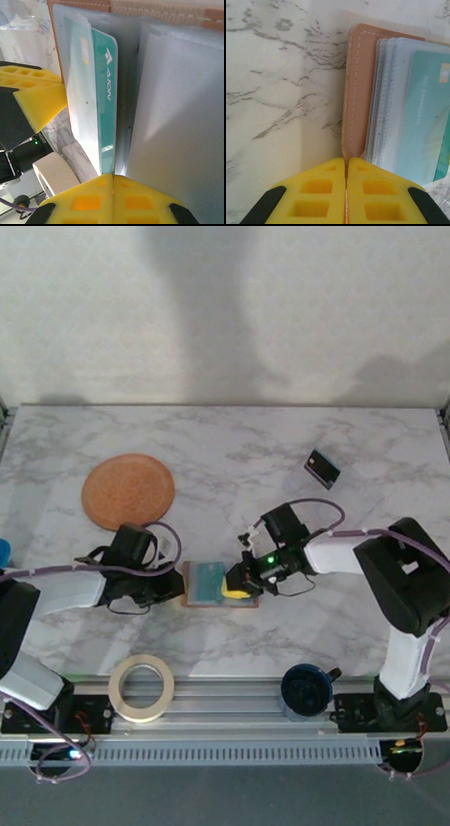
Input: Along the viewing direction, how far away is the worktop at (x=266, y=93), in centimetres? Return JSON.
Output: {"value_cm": 6.6}
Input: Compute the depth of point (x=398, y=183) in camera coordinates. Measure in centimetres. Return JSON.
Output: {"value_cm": 6.6}
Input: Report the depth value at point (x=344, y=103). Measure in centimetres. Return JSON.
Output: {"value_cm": 8.2}
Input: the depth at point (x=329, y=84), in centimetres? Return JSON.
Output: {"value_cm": 8.0}
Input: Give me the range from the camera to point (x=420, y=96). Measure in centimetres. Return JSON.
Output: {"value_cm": 9.4}
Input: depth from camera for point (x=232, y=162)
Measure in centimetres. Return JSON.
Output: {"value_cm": 6.5}
